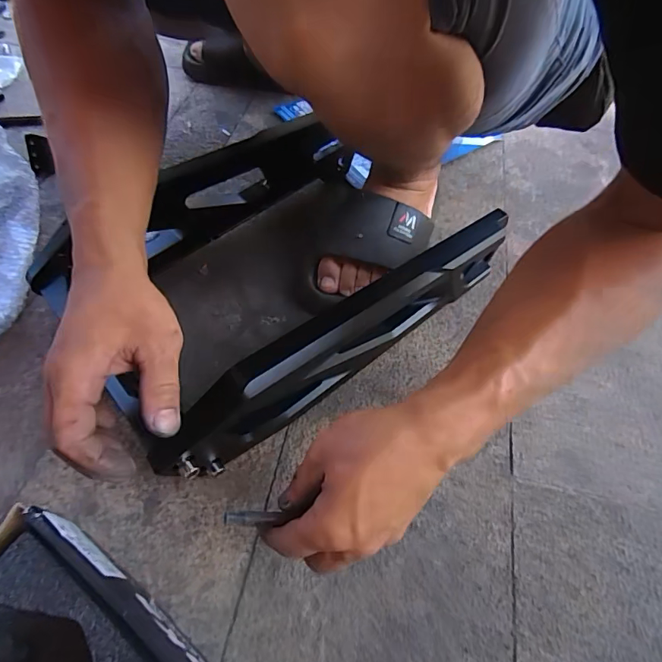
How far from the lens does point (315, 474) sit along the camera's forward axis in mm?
272

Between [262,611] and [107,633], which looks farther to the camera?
[262,611]

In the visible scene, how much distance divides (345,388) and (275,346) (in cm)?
12.1

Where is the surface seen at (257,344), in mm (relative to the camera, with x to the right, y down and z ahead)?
(-75, 14, 464)

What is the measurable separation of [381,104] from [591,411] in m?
0.36

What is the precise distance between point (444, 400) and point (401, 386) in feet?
0.63

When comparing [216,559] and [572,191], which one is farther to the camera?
[572,191]

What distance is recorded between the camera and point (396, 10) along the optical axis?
19.5 centimetres

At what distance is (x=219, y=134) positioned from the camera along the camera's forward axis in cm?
67.4

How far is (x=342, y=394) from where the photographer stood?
435 mm

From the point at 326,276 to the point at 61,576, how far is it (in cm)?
33.5

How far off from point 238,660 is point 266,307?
12.07 inches

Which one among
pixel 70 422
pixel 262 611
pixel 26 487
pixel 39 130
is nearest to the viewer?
pixel 70 422

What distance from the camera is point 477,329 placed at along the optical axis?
279 millimetres

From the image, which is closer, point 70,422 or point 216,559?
point 70,422

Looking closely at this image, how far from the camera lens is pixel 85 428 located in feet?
0.86

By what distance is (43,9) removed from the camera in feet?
0.92

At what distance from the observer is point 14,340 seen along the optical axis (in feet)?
1.51

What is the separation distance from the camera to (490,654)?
0.32 metres

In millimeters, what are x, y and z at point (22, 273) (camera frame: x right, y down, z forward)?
(-321, -60, 471)

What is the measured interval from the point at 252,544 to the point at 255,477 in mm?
54

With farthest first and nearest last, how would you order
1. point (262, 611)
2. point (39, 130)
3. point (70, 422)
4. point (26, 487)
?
point (39, 130)
point (26, 487)
point (262, 611)
point (70, 422)

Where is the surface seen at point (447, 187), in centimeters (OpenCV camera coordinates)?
(16.0, -19.6, 62.2)
